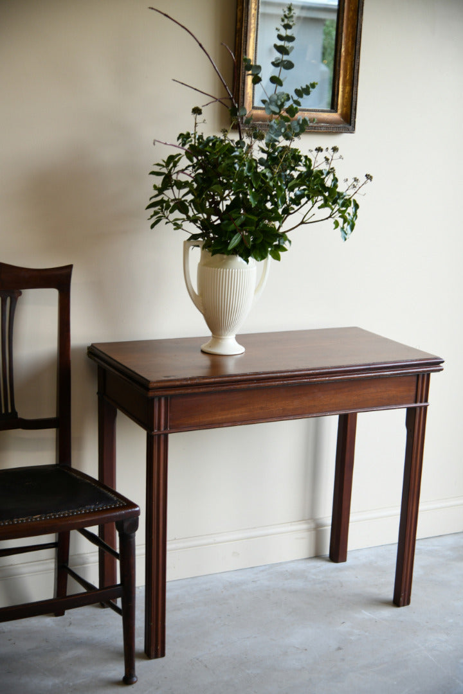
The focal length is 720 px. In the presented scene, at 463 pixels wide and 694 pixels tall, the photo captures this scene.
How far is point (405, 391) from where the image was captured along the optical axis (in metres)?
2.24

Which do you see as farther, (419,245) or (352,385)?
(419,245)

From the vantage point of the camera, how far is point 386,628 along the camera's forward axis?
89.0 inches

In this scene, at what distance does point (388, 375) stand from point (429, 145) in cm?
97

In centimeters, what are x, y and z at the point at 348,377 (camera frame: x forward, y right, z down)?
(210, 34, 9)

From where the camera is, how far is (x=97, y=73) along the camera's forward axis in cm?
214

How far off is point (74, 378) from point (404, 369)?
102 cm

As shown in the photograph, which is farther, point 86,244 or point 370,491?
point 370,491

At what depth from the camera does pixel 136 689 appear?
1.92m

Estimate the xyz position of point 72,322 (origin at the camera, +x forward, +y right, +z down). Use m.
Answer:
(2.25, -0.49, -0.08)

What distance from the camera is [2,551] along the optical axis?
81.3 inches

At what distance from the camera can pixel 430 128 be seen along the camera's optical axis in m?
2.62

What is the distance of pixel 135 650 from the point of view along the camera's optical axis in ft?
6.82

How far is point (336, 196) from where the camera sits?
2078 mm

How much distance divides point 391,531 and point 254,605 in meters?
0.74

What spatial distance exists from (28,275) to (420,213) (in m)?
1.45

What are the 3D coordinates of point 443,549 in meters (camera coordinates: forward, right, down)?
(2.81, 0.83, 0.79)

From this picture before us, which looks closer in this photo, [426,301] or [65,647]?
[65,647]

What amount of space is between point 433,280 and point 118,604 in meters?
1.63

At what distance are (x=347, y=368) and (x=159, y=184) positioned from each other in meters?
0.82

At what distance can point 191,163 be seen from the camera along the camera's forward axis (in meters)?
2.24
